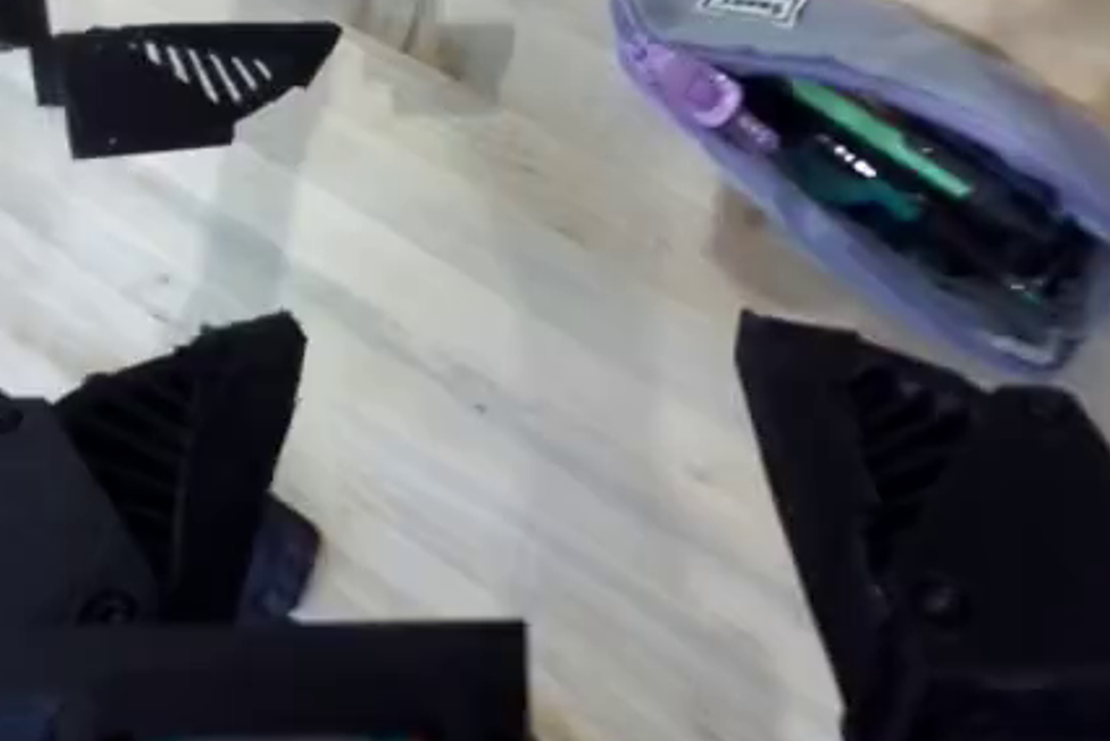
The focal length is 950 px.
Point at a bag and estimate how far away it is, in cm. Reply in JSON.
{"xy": [892, 144], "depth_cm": 36.4}
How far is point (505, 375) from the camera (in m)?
0.505
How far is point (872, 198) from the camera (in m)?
0.369
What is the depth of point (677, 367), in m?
0.461
